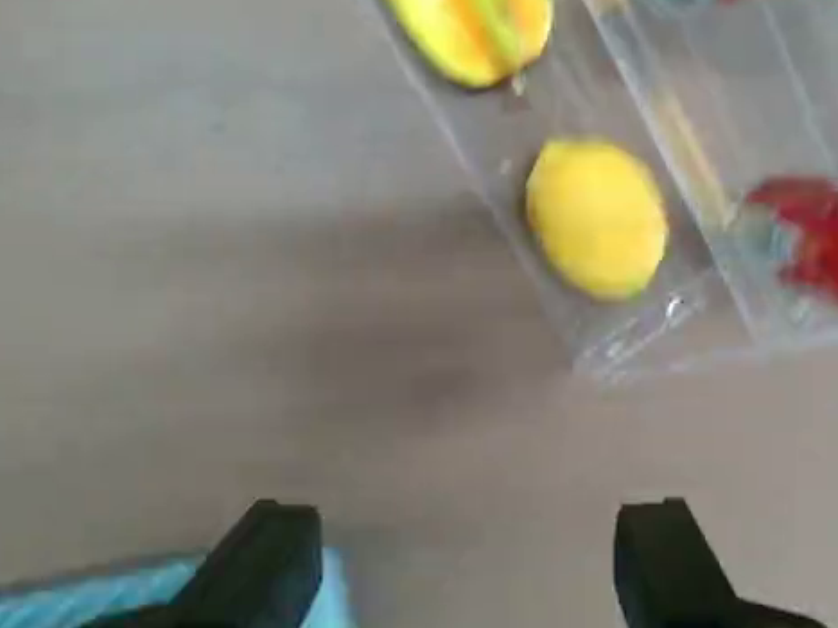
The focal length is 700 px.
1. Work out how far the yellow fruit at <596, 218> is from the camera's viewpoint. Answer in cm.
Maybe 33.1 centimeters.
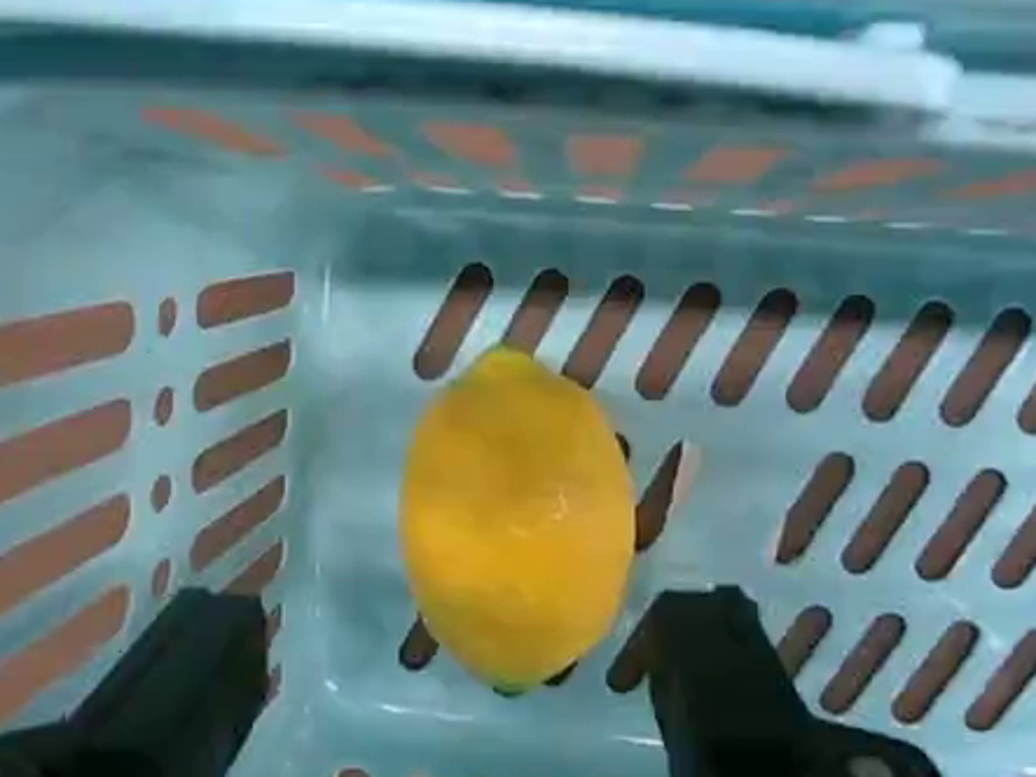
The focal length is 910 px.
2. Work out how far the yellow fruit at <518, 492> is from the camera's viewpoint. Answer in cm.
Maybe 21.3 centimeters.
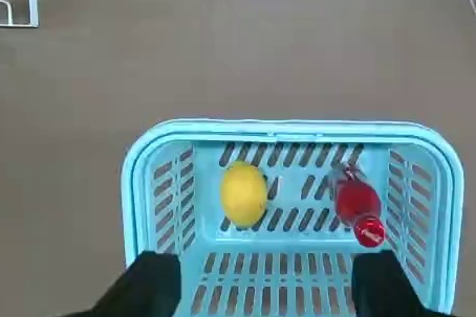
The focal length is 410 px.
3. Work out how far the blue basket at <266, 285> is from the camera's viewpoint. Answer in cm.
Maybe 48.3 centimeters.
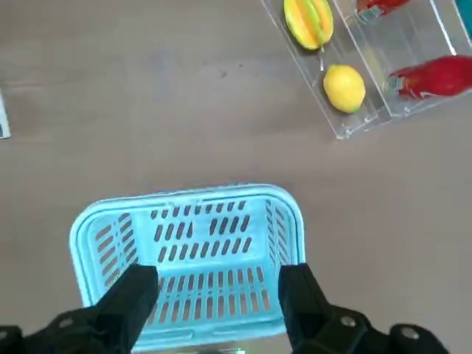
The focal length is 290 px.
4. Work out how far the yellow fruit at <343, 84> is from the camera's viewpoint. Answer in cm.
Maybe 48.0 centimeters.
